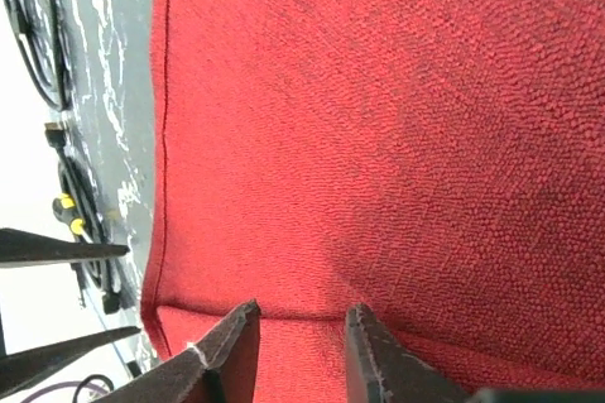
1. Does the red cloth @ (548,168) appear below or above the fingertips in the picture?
Above
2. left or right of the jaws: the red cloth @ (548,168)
Right
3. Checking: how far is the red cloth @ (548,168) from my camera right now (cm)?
Approx. 9.7 cm
